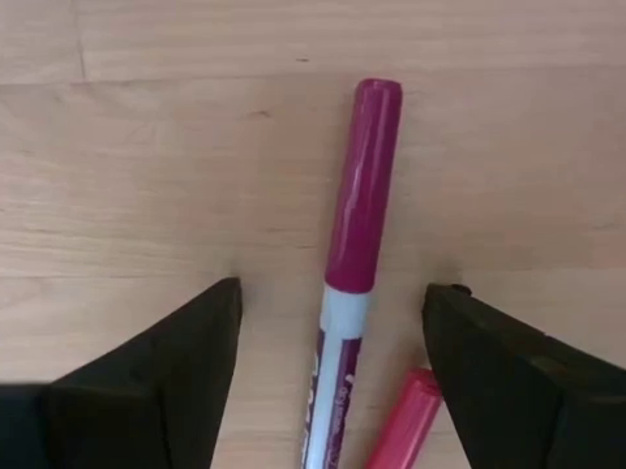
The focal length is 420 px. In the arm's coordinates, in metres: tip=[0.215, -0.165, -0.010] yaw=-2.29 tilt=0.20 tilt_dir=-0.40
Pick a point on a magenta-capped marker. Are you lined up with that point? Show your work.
Magenta-capped marker: pixel (355, 222)
Going straight down, the gripper lands at: (335, 304)
Error right in the image ≈ 0.003 m
Error up in the image ≈ 0.024 m
Image right, in the arm's axes = (cos(yaw), sin(yaw)) = (cos(-2.29), sin(-2.29)) = (-0.659, -0.752)
Image up, in the arm's axes = (-sin(yaw), cos(yaw)) = (0.752, -0.659)
Move = error right × image right + error up × image up = 0.003 × (-0.659, -0.752) + 0.024 × (0.752, -0.659) = (0.016, -0.018) m
Goal = tip + move = (0.215, -0.165) + (0.016, -0.018) = (0.231, -0.183) m
Distance to move = √(0.016² + (-0.018)²) = 0.024 m
Lined up (within 0.02 m)? 0.024 ≥ 0.02, so no
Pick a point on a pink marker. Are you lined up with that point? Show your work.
Pink marker: pixel (401, 421)
Going straight down, the gripper lands at: (335, 304)
Error right in the image ≈ 0.015 m
Error up in the image ≈ -0.024 m
Image right, in the arm's axes = (cos(yaw), sin(yaw)) = (cos(-2.29), sin(-2.29)) = (-0.659, -0.752)
Image up, in the arm's axes = (-sin(yaw), cos(yaw)) = (0.752, -0.659)
Move = error right × image right + error up × image up = 0.015 × (-0.659, -0.752) + (-0.024) × (0.752, -0.659) = (-0.028, 0.005) m
Goal = tip + move = (0.215, -0.165) + (-0.028, 0.005) = (0.187, -0.160) m
Distance to move = √((-0.028)² + 0.005²) = 0.028 m
Lined up (within 0.02 m)? 0.028 ≥ 0.02, so no
